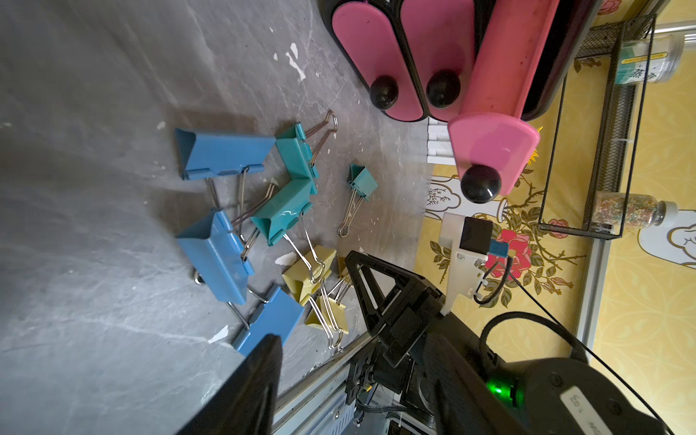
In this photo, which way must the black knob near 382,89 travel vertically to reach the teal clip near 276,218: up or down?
down
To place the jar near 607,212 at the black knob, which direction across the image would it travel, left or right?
left
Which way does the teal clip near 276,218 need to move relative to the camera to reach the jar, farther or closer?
farther
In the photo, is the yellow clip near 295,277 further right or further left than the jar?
left
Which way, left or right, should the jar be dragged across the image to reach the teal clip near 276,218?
left
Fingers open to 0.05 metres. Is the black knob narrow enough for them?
yes
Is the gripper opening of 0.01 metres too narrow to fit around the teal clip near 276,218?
yes
